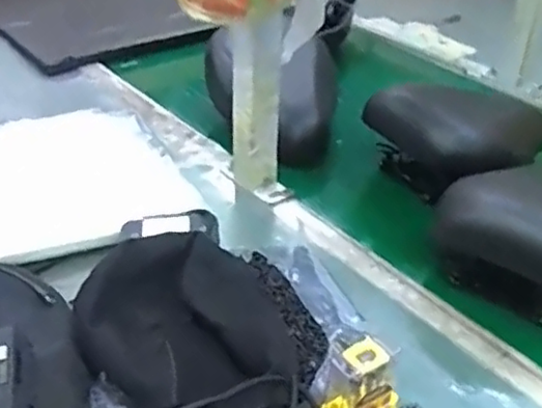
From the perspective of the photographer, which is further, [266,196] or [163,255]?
[266,196]

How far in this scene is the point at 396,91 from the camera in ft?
2.94

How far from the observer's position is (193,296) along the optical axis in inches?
24.75

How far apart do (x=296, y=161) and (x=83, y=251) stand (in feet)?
1.09

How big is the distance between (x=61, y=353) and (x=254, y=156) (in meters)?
0.34

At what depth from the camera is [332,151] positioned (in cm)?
100.2

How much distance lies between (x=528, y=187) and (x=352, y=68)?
0.63 m

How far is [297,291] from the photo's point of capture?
0.69 m

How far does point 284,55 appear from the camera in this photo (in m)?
0.79

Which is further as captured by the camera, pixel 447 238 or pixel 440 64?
pixel 440 64

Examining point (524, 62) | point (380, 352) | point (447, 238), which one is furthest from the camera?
point (524, 62)

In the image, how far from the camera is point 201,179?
89.1 cm

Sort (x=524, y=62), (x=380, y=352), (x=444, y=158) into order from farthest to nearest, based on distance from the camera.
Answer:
(x=524, y=62), (x=444, y=158), (x=380, y=352)

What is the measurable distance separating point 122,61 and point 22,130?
272 millimetres

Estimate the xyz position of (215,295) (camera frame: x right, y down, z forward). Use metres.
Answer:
(-0.051, 0.083, 0.622)

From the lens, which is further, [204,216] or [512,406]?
[204,216]

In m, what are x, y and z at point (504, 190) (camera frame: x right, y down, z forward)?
(0.237, -0.013, 0.712)

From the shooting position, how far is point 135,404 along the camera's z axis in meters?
0.56

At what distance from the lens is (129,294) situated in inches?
24.81

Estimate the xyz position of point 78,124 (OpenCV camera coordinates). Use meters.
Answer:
(-0.284, -0.116, 1.024)

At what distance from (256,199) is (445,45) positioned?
24.20 inches

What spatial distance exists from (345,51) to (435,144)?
0.50 metres

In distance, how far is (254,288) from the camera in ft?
2.03
